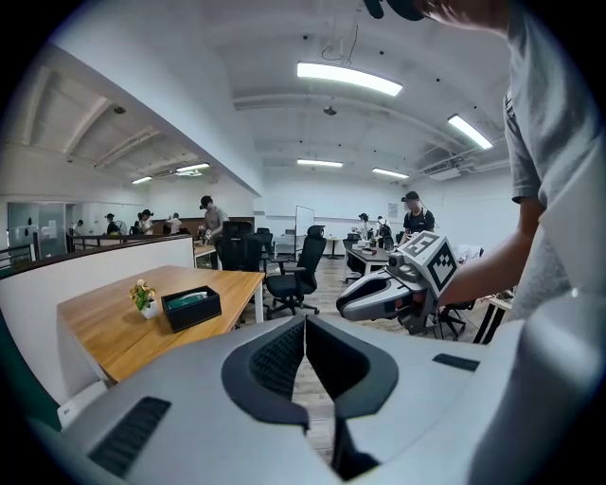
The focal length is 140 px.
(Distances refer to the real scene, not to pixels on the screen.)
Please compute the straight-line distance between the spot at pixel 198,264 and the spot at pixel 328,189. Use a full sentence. The spot at pixel 198,264 and the spot at pixel 328,189 are 488 cm apart.
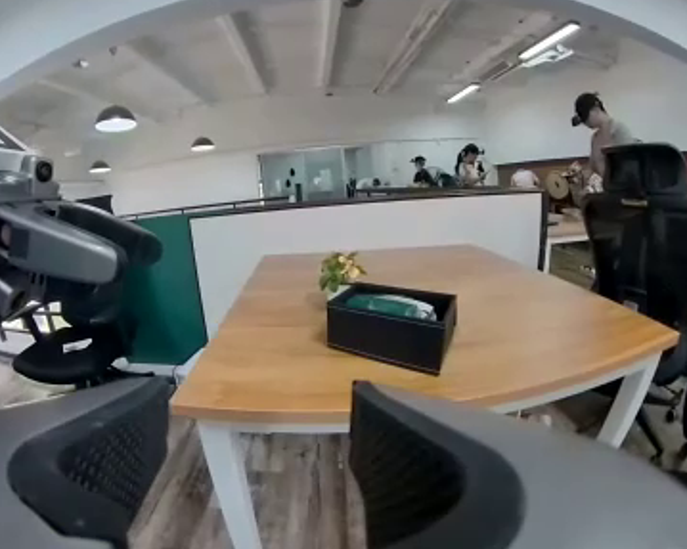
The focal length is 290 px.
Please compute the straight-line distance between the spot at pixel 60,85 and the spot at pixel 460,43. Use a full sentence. The spot at pixel 60,85 and the spot at pixel 460,43 are 681 cm apart.
